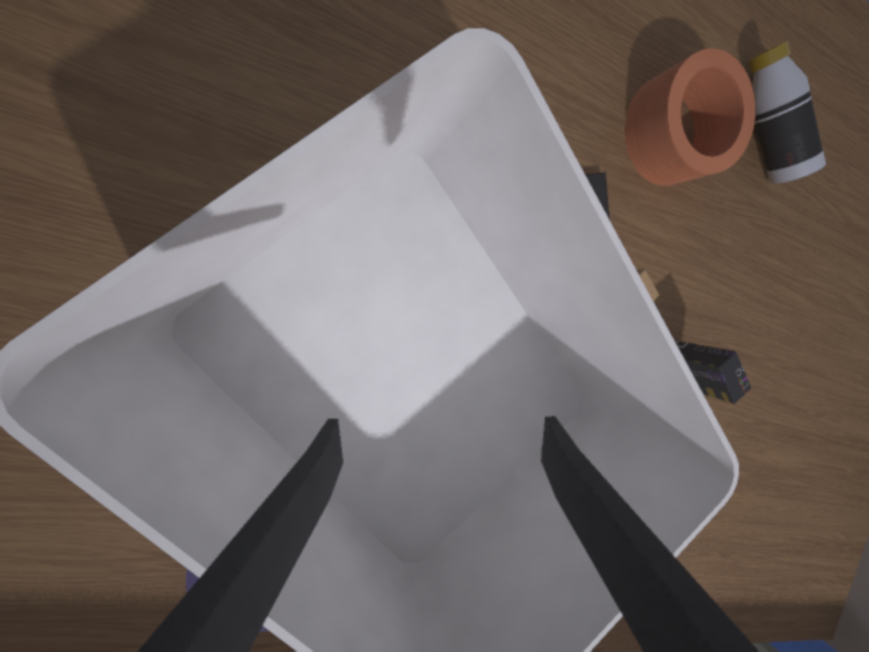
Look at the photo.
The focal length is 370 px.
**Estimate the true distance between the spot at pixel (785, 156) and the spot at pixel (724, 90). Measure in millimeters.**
116

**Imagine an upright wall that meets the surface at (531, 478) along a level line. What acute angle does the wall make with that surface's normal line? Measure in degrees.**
90

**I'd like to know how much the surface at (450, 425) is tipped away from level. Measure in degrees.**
0

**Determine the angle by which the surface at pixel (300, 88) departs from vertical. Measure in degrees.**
90

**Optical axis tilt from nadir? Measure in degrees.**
18

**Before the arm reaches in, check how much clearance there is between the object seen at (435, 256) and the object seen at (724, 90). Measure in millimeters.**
180

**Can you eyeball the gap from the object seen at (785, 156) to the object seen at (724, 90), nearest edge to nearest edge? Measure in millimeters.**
52

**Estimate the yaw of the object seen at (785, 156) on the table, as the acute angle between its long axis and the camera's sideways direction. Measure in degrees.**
60

